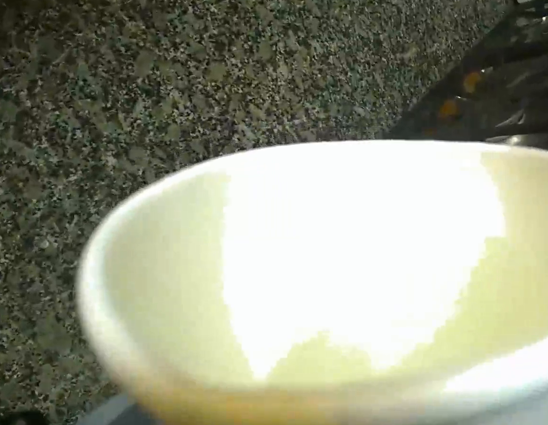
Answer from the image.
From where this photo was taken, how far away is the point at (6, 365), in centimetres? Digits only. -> 41
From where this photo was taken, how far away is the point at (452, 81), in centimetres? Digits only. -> 61
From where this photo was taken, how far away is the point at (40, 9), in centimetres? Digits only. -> 42
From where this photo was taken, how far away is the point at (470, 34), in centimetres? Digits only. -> 79
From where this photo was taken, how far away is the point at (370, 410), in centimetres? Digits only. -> 4
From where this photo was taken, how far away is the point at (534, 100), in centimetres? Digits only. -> 45
